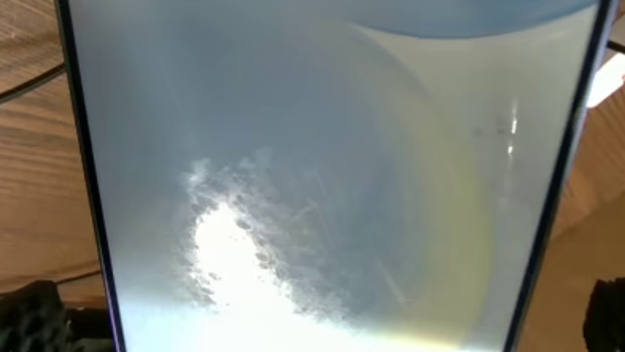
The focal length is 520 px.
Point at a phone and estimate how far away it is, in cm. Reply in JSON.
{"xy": [339, 2], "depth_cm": 6.7}
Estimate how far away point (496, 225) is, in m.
0.081
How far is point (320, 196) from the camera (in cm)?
8.0
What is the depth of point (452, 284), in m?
0.086
